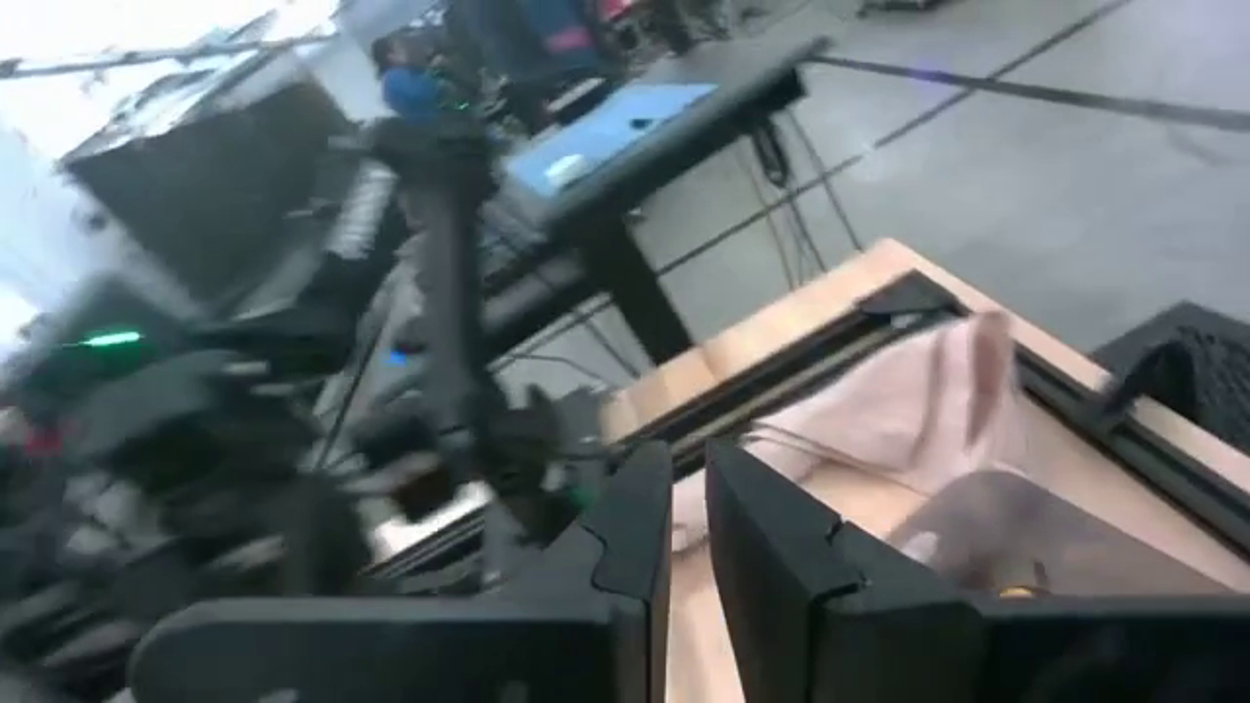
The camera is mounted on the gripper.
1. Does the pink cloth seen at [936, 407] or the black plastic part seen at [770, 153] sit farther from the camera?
the black plastic part
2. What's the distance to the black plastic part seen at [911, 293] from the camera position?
522 millimeters
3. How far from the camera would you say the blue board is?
977 millimeters
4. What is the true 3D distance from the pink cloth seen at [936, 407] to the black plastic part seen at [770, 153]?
929 millimeters
